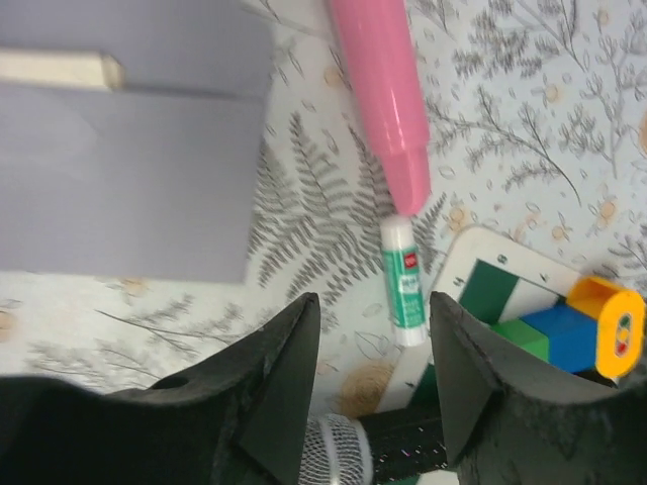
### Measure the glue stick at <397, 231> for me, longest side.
7.8 centimetres

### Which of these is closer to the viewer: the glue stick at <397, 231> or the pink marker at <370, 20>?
the pink marker

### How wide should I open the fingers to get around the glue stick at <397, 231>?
1.8 centimetres

